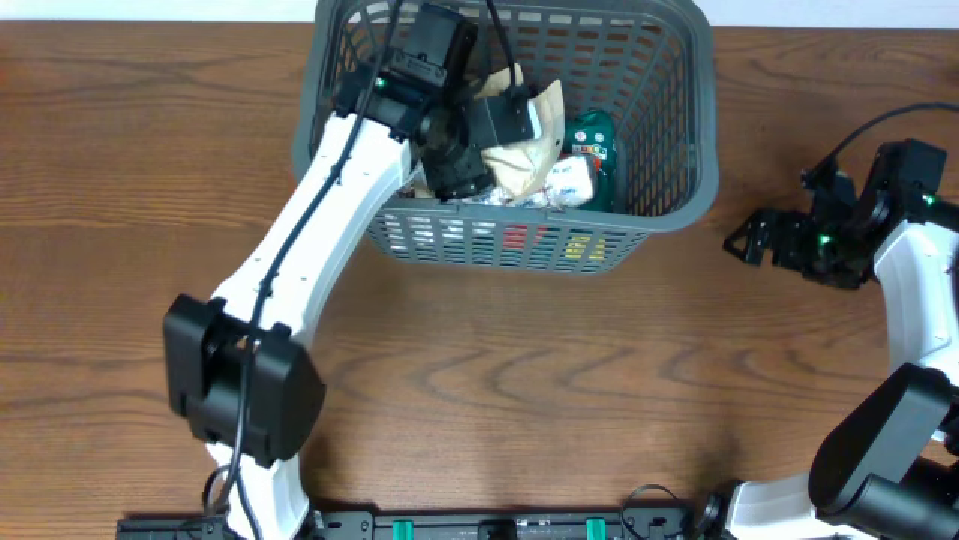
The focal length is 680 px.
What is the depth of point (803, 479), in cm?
57.0
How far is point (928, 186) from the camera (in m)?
0.642
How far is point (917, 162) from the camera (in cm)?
64.6
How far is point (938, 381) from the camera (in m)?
0.439
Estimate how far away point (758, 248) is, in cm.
77.3
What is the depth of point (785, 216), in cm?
75.2
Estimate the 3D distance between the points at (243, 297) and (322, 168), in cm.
11.2
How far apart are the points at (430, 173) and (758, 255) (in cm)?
38.1
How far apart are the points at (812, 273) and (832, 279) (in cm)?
2.5
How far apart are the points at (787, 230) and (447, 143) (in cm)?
39.0
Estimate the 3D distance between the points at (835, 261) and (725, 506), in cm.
27.6
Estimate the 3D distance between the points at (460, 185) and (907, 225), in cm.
41.0
